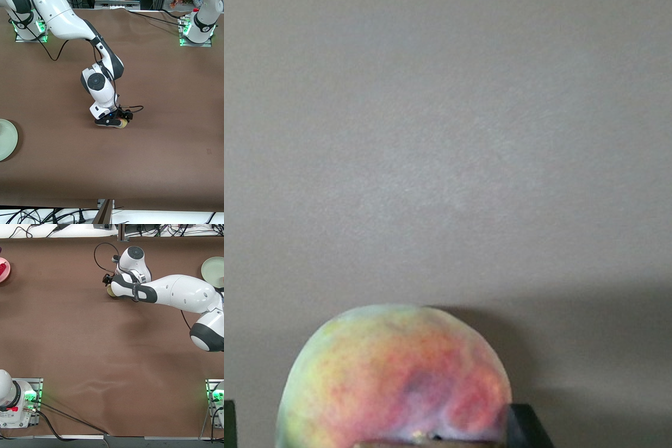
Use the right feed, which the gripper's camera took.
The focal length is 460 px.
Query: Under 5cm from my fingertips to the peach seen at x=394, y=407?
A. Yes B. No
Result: A
